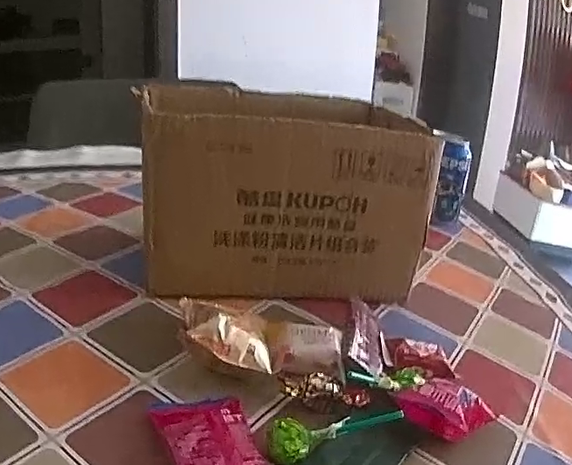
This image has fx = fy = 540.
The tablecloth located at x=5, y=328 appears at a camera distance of 35.8 cm.
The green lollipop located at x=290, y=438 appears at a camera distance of 27.3 cm.
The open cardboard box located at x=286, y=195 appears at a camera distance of 40.4 cm.
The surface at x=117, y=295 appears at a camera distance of 42.1 cm.
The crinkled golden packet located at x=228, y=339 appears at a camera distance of 33.0 cm.
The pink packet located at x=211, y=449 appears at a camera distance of 26.3 cm.
